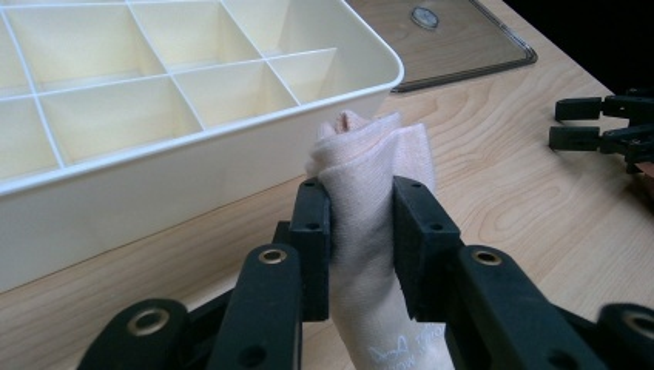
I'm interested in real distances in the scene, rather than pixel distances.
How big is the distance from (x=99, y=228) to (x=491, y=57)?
44.2cm

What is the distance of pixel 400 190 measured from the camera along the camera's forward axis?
0.311 feet

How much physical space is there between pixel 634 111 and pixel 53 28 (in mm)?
477

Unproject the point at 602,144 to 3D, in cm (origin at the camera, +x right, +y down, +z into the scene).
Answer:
(25.3, -3.8, 30.6)

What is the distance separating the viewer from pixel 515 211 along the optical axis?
27.3 cm

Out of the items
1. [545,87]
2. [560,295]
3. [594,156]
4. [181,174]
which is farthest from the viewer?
[545,87]

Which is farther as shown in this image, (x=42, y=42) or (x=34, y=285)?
(x=42, y=42)

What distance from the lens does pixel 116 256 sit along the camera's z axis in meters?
0.165

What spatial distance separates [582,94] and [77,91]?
53.9 cm

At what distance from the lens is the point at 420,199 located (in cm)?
8.9

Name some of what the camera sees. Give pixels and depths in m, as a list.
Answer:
- rolled pale pink cloth (370,185): 0.095 m
- cream compartment tray (233,130): 0.133 m

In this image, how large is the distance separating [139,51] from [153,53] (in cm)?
3.7

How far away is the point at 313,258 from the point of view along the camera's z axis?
7.8 centimetres

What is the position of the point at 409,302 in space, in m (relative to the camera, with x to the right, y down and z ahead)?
(0.021, 0.030, 0.084)

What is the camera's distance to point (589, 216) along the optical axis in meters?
0.299

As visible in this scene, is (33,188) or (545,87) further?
(545,87)

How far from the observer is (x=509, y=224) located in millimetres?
262

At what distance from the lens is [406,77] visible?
0.330 metres
